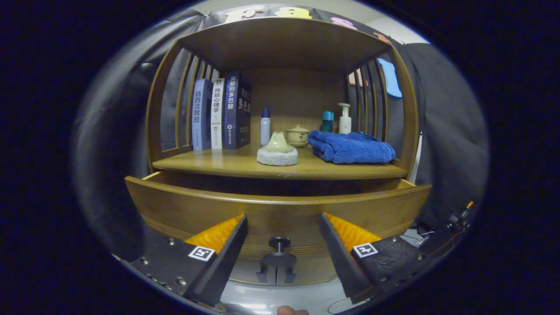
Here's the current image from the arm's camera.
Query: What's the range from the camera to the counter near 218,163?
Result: 23.8cm.
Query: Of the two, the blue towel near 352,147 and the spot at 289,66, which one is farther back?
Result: The spot at 289,66.
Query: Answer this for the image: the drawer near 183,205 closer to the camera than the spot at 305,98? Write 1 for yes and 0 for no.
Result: 1
